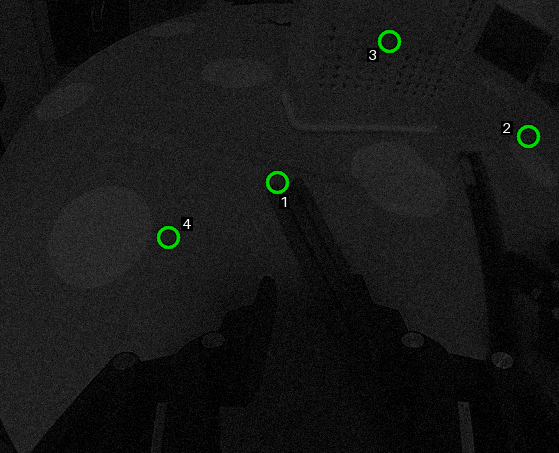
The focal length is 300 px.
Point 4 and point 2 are 39.0 centimeters apart.
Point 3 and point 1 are 11.7 centimeters apart.
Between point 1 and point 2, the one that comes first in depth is point 1.
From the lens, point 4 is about 15.1 centimeters away.
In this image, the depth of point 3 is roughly 15.4 centimeters.
